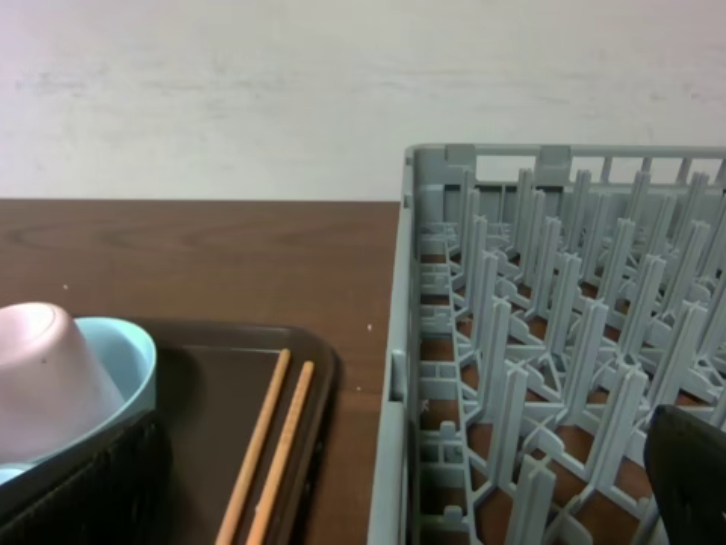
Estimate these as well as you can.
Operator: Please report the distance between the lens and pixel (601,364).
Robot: 32.8 centimeters or so.
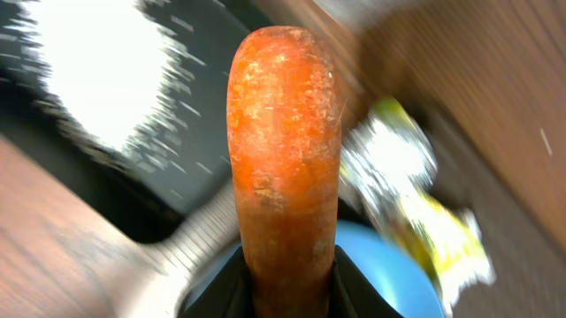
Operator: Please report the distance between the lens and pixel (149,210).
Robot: 24.5 centimeters or so.
